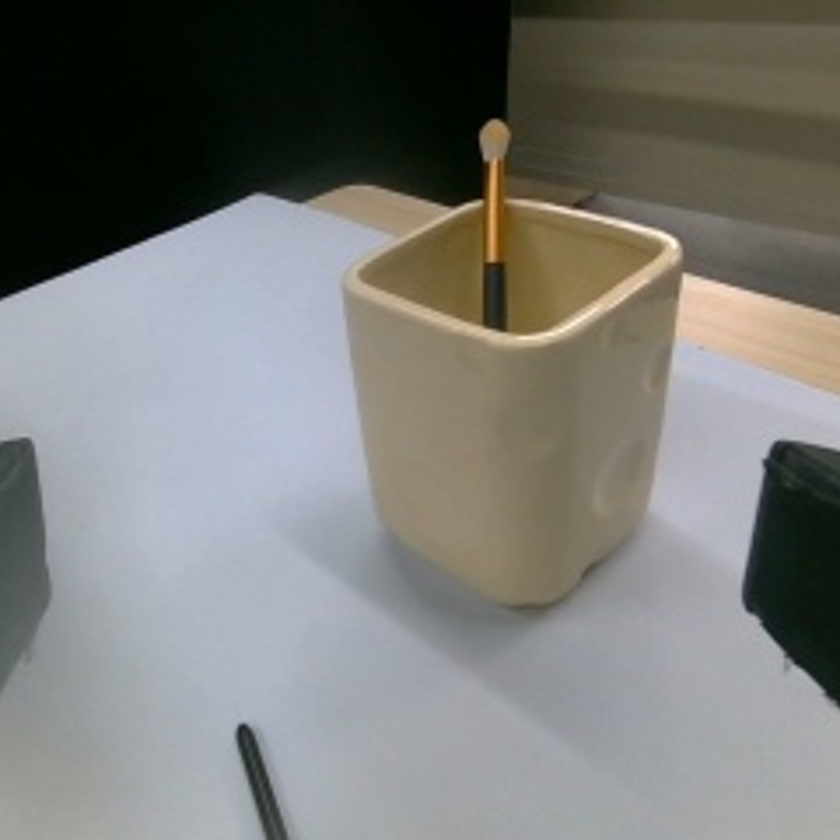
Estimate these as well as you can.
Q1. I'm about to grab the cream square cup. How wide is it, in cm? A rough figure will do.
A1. 10

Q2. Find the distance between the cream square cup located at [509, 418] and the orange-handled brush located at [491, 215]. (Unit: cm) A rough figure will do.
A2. 9

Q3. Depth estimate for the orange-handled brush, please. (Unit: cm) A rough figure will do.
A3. 26

